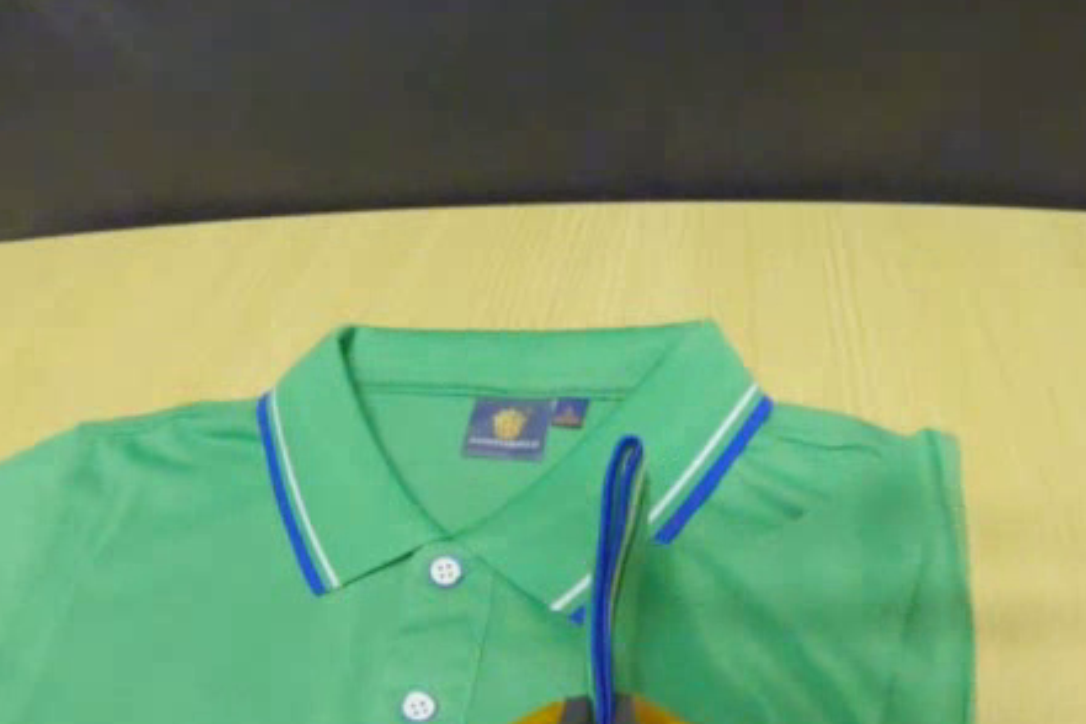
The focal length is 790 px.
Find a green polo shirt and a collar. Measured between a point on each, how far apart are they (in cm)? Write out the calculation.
Green polo shirt: pixel (208, 621), depth ≈ 21.3 cm
Collar: pixel (668, 380), depth ≈ 27.0 cm
Gap in the image plane ≈ 16.7 cm
Depth gap = 27.0 - 21.3 = 5.7 cm
Distance = √(gap in the image plane² + depth gap²) = √(16.7² + 5.7²) = 17.6 cm
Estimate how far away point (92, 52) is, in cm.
32.1
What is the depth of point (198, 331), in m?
0.329
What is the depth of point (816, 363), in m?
0.284
